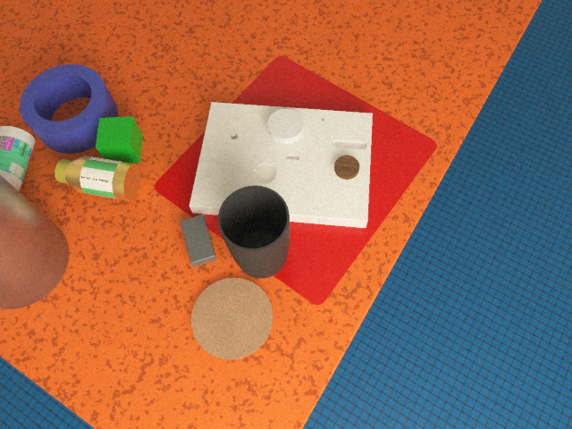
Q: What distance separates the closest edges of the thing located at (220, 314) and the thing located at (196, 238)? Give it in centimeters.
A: approx. 2.7 cm
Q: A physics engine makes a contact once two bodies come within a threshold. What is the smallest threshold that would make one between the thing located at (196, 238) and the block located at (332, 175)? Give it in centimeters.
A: approx. 0.6 cm
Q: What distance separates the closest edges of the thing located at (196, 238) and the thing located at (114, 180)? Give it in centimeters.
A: approx. 7.3 cm
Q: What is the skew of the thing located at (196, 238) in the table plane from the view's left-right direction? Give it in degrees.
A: approx. 72 degrees
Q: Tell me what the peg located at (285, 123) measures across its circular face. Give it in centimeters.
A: approx. 4.7 cm
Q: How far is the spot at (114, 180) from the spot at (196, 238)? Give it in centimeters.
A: approx. 12.2 cm
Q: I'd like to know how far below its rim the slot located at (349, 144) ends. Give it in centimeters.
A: approx. 0.4 cm
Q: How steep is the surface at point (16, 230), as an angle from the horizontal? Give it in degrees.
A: approx. 90 degrees
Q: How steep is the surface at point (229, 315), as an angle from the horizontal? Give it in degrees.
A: approx. 0 degrees
